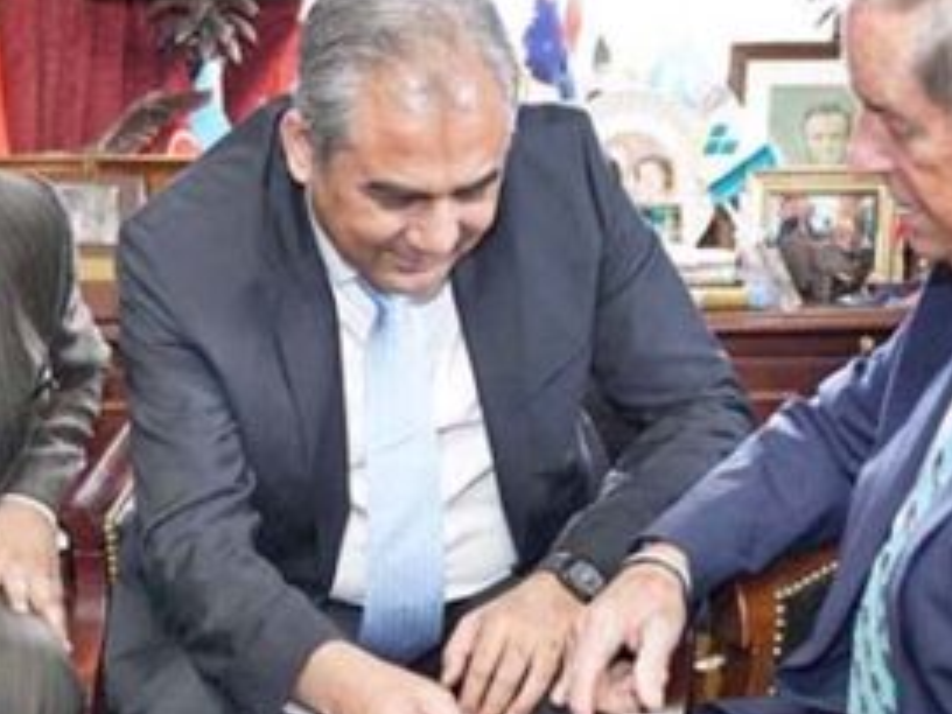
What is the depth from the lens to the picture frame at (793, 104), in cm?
302.5
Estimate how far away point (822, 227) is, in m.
2.914
